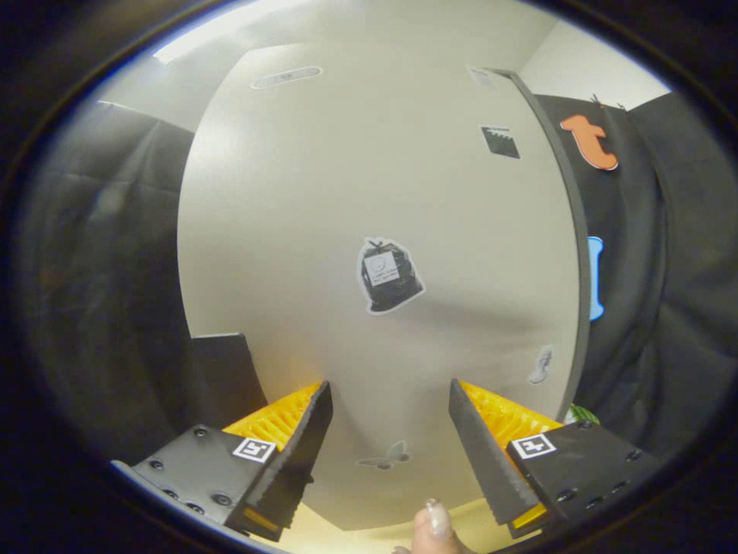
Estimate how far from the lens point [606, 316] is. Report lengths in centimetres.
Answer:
50.9
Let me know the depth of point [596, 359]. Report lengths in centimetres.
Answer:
52.9
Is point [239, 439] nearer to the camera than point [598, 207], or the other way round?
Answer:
point [239, 439]
